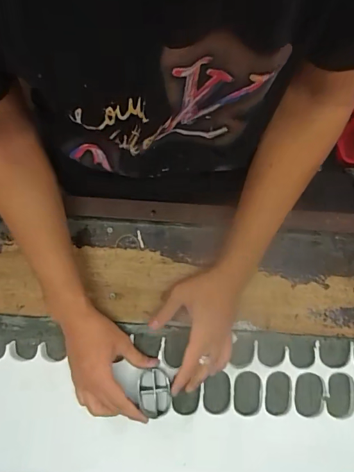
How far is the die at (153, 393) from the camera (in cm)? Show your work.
Endpoints: (155, 367), (155, 418)
Real span ~ 6.5 cm
Span in the image = 418 - 367 = 51 px
Focal length ~ 410 px
Distance from the camera = focal length * real span / span in the image = 410 * 6.5 / 51 = 52.3 cm
